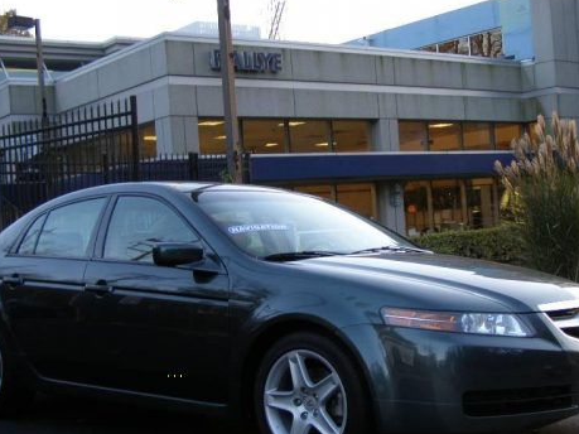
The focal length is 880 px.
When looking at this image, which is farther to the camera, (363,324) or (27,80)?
(27,80)

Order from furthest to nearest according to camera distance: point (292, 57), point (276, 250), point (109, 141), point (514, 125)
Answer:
1. point (514, 125)
2. point (292, 57)
3. point (109, 141)
4. point (276, 250)

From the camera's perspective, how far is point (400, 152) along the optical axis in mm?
26092

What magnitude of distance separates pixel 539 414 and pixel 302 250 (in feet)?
5.50

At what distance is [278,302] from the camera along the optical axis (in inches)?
184

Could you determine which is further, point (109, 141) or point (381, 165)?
point (381, 165)

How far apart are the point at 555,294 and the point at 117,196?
2848 mm

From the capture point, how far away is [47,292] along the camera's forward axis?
231 inches

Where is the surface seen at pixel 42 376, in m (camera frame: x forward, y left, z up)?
(5.92, 1.64, -1.06)

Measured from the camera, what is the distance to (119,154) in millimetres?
11002

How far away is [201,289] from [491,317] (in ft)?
5.39

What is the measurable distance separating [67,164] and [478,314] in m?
7.92

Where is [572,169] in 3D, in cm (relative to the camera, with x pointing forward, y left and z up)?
(941, -303, 51)

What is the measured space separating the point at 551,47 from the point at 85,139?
67.9ft

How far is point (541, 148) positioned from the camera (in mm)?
9595

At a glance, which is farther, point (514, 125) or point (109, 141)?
point (514, 125)

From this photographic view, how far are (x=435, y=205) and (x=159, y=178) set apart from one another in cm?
1611

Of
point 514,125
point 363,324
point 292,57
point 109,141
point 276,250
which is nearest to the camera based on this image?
point 363,324

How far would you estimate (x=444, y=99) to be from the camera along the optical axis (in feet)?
90.4

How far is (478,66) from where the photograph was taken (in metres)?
28.6

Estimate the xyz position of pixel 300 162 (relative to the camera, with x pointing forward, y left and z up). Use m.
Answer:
(23.24, -0.30, 1.44)

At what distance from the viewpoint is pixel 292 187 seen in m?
24.0

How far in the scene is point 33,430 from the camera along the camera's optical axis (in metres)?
5.94
